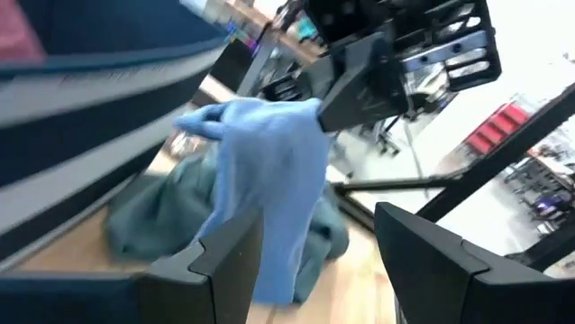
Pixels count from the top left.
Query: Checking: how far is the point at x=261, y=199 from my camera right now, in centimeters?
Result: Approximately 17.2 centimeters.
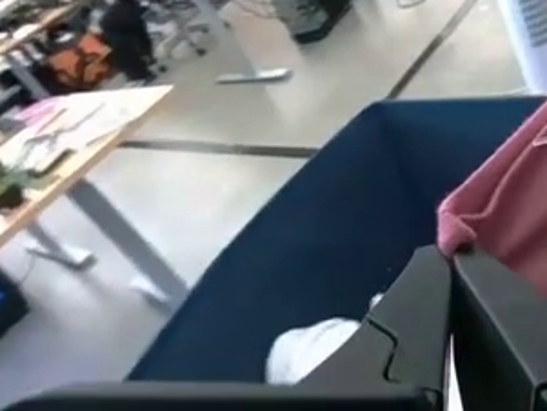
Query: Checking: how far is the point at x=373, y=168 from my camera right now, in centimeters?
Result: Approximately 54.6 centimeters.
